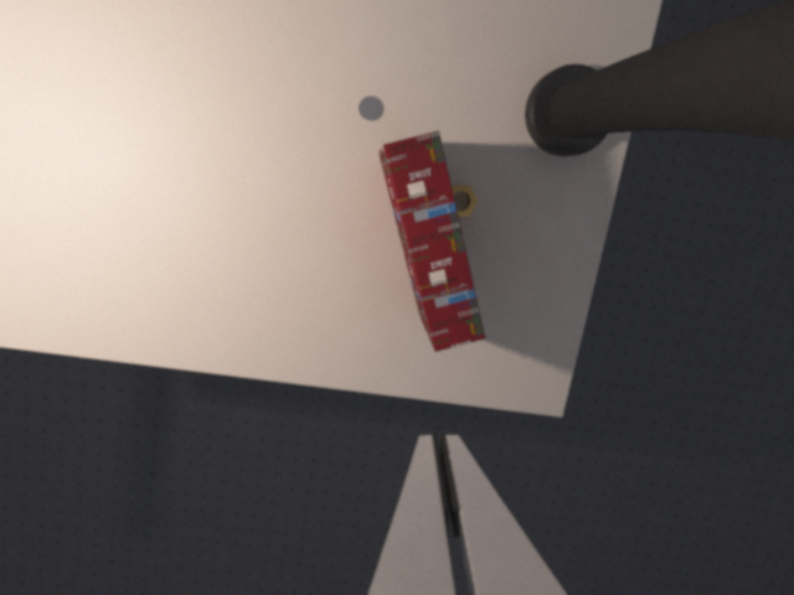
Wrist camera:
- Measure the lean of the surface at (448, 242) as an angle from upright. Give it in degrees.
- 90 degrees
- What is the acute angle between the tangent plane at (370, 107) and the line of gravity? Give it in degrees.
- 90 degrees
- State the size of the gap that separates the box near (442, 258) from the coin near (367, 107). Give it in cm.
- 3.3 centimeters
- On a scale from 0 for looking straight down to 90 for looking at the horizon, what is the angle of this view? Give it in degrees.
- 13 degrees
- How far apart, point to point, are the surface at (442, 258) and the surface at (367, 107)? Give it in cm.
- 19.8 centimeters
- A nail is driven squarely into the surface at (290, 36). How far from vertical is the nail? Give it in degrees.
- 0 degrees
